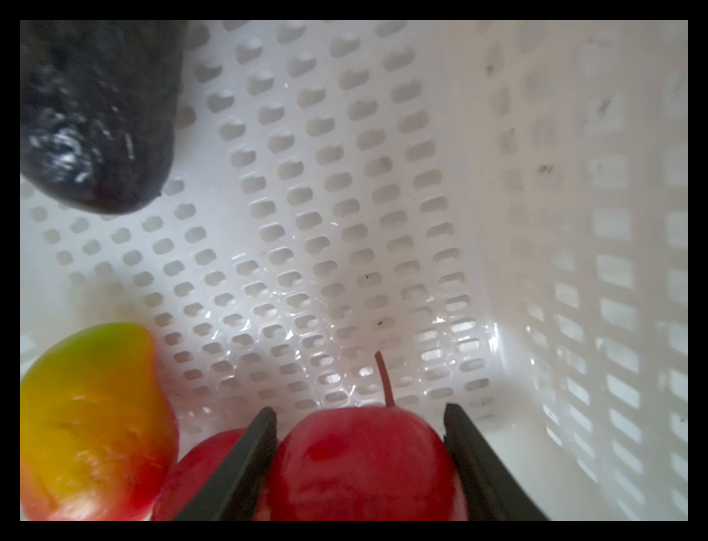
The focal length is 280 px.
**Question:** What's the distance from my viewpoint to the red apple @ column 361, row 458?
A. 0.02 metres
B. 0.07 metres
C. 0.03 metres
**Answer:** B

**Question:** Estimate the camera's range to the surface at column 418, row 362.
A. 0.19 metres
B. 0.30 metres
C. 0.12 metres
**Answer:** C

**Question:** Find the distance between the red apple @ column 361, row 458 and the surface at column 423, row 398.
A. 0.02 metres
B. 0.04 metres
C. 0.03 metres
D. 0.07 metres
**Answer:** D

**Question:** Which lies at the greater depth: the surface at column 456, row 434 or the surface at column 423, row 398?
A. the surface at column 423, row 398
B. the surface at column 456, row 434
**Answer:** A

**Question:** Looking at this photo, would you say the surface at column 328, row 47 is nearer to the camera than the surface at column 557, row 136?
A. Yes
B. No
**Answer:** B

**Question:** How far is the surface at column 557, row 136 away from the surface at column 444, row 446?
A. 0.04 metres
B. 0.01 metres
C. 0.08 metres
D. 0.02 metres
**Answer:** C

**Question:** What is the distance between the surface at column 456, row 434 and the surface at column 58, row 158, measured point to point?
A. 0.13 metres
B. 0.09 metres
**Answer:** A

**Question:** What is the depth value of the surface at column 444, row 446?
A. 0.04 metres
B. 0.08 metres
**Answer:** B

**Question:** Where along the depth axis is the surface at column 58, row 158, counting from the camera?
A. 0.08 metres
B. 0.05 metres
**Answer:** A

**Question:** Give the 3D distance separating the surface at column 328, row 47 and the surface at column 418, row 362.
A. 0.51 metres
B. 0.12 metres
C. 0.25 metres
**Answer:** B

